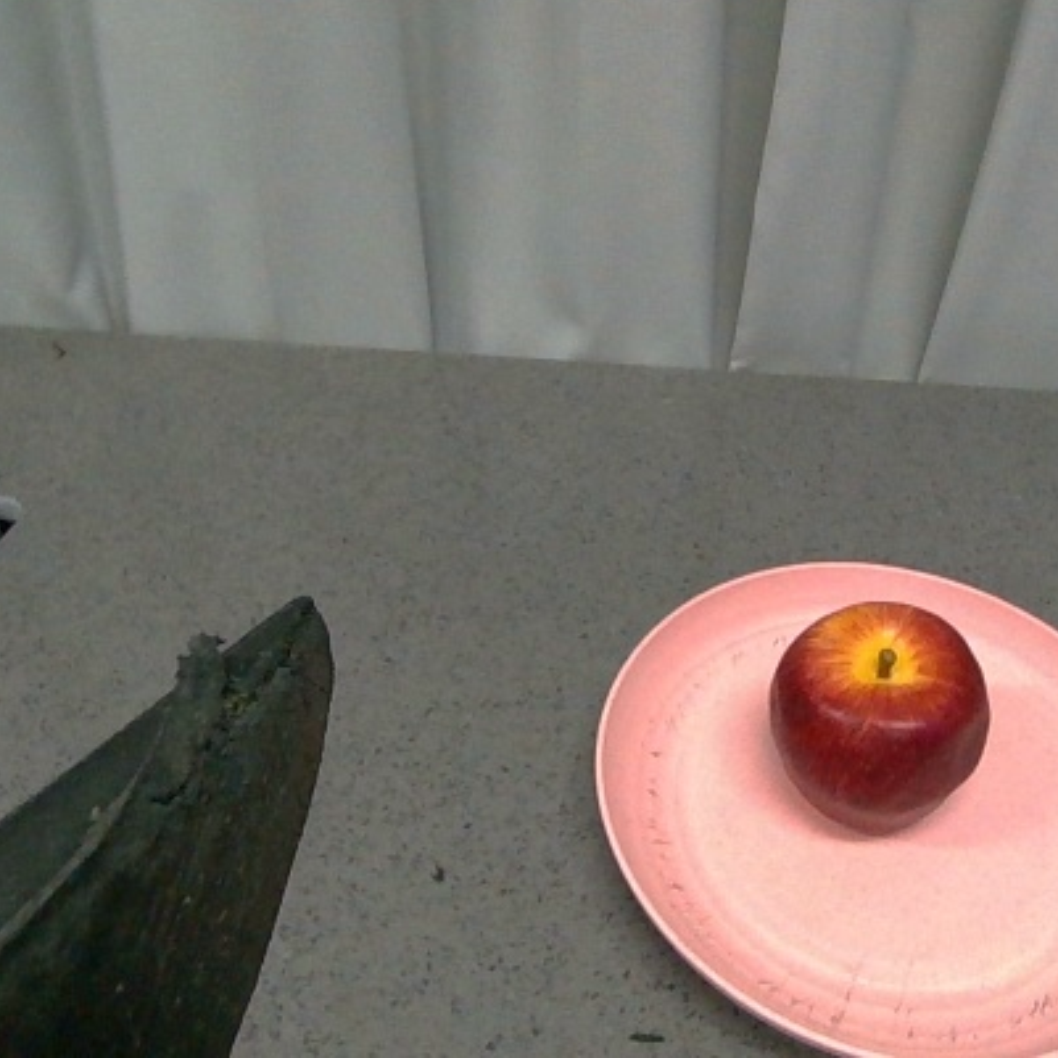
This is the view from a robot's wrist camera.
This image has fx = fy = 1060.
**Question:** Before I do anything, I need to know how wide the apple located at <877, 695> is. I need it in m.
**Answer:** Maybe 0.082 m.

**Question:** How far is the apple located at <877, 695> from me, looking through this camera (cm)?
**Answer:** Roughly 37.3 cm.

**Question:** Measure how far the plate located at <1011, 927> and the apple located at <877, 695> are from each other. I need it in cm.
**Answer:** roughly 9.7 cm

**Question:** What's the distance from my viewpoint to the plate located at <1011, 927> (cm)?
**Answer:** The depth is 37.4 cm.

